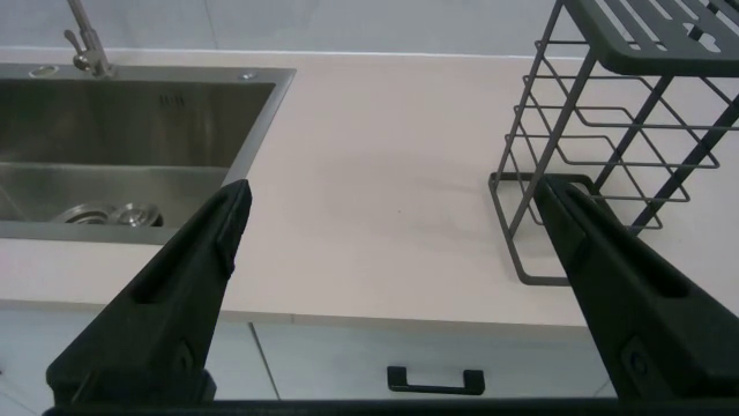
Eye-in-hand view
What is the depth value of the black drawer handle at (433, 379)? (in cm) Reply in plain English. The black drawer handle at (433, 379) is at a depth of 37.9 centimetres.
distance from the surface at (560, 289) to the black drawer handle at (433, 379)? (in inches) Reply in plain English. The surface at (560, 289) and the black drawer handle at (433, 379) sit about 6.0 inches from each other.
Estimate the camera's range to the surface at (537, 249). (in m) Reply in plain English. The distance between the lens and the surface at (537, 249) is 0.348 metres.
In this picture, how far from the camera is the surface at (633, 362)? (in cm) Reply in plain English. From the lens, the surface at (633, 362) is about 8.3 centimetres away.
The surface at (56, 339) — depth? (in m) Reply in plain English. Measured from the camera, the surface at (56, 339) is 0.354 metres away.
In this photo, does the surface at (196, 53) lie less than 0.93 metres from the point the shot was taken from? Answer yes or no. yes
